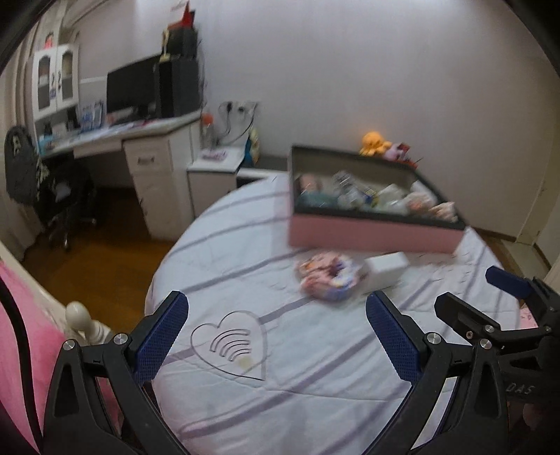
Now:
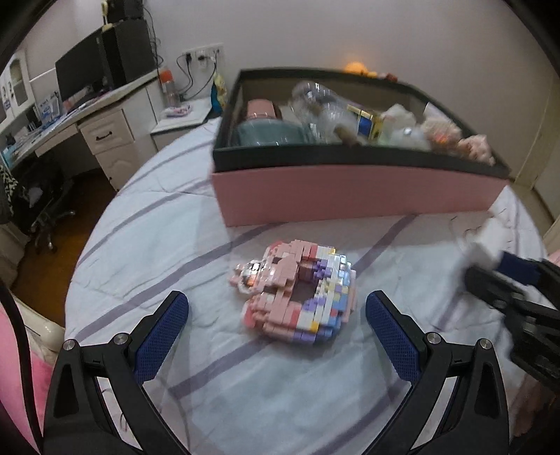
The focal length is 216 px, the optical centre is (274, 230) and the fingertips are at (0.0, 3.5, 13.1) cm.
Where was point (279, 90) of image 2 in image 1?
[317, 165]
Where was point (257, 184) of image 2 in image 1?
[311, 224]
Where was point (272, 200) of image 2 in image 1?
[316, 233]
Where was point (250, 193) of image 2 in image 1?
[307, 227]
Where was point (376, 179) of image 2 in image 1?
[370, 228]
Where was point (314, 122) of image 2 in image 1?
[340, 196]
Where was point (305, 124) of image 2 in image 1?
[335, 196]
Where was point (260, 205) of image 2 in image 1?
[310, 235]
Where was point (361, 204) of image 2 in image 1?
[361, 241]
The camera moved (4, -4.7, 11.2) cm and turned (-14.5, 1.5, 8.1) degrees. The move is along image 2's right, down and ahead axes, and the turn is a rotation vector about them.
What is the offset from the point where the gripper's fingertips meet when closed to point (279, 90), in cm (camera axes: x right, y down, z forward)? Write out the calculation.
Same point in image 1: (317, 165)
Lens distortion: noticeable, but triangulation still works here
With the camera's turn undone = (317, 165) rotated by (14.5, -1.5, -8.1) degrees = (301, 94)
Disparity in x = 301 - 279 = 22 px
Pixels from centre = 301 - 274 = 27 px
Depth = (focal length * move right - pixels from centre * move ahead) / disparity = (216 * 4 - 27 * 11.2) / 22 = (864 - 302.4) / 22 = 561.6 / 22 = 25.5 cm
Right of the camera: about 0.6 cm
Down from the camera: about -19.5 cm
From the fingertips = (right, down, depth) - fingertips = (0.6, -19.5, 25.5) - (0.0, 3.5, 13.1) = (0.6, -23.0, 12.4) cm
If I closed now, would that point be between the fingertips? no
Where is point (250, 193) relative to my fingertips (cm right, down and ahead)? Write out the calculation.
Same point in image 1: (307, 227)
Lens distortion: small
With the camera's turn undone = (307, 227) rotated by (14.5, -1.5, -8.1) degrees = (298, 167)
Disparity in x = 298 - 250 = 48 px
Pixels from centre = 298 - 274 = 24 px
Depth = (focal length * move right - pixels from centre * move ahead) / disparity = (216 * 4 - 24 * 11.2) / 48 = (864 - 268.8) / 48 = 595.2 / 48 = 12.4 cm
Right of the camera = (x - centre x) * depth / focal length = (250 - 274) * 12.4 / 216 = -1.4 cm
Down from the camera = (y - centre y) * depth / focal length = (193 - 230) * 12.4 / 216 = -2.1 cm
From the fingertips = (right, down, depth) - fingertips = (-1.4, -2.1, 12.4) - (0.0, 3.5, 13.1) = (-1.4, -5.6, -0.7) cm
If I closed now, would that point be between the fingertips? no
